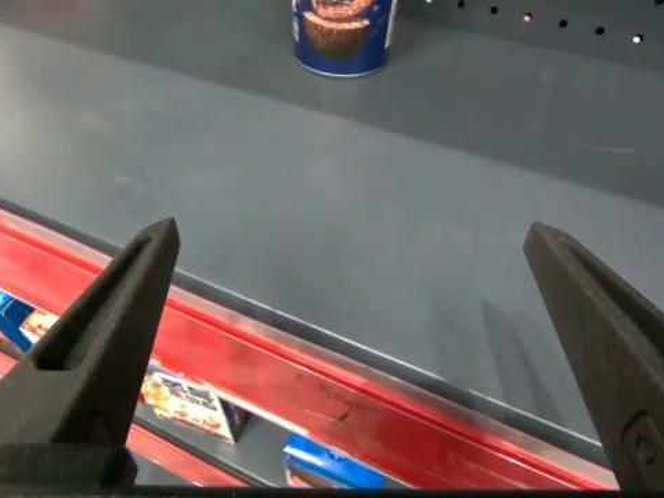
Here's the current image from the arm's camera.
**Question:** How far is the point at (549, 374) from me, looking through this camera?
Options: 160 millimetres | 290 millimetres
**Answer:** 160 millimetres

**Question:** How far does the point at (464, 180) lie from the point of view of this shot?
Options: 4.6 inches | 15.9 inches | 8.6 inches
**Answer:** 8.6 inches

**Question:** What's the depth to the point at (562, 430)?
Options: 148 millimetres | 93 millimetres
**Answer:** 148 millimetres

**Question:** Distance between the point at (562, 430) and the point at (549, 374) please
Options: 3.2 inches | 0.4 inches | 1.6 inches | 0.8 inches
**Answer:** 0.8 inches

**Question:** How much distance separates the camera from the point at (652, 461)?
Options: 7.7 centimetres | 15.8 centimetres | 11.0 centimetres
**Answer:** 7.7 centimetres

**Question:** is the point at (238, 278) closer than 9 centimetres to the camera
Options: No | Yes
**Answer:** No

